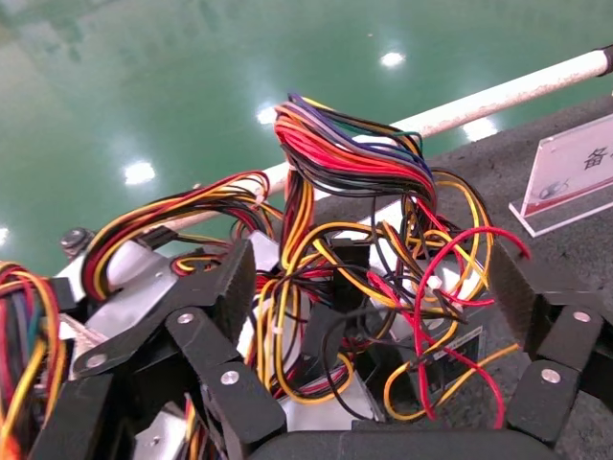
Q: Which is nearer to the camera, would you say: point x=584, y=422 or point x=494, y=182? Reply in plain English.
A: It's point x=584, y=422.
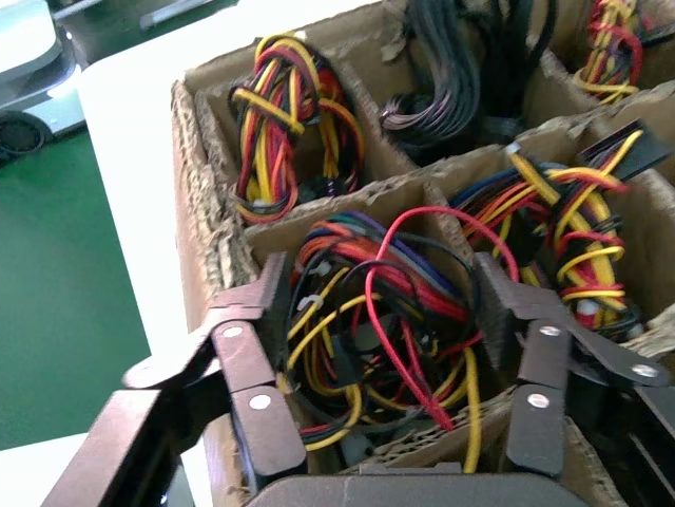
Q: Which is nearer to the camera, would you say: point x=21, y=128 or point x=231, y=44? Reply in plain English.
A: It's point x=231, y=44.
